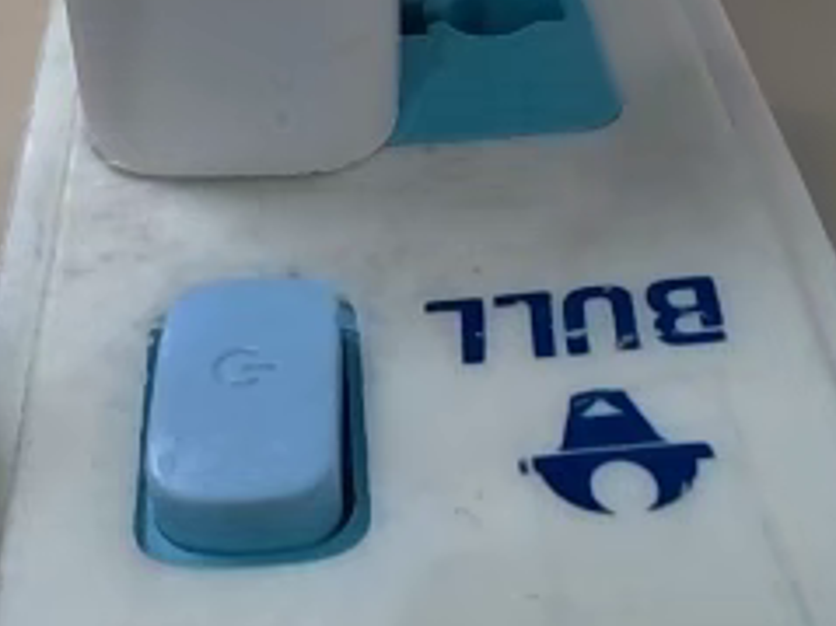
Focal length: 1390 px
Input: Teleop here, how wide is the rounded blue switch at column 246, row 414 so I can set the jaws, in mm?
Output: Roughly 11 mm.
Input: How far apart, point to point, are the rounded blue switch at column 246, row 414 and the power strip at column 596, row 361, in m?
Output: Close to 0.021 m.
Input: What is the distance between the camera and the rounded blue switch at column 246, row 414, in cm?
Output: About 7.5 cm.
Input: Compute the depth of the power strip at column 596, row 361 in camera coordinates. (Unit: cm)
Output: Its depth is about 8.0 cm.
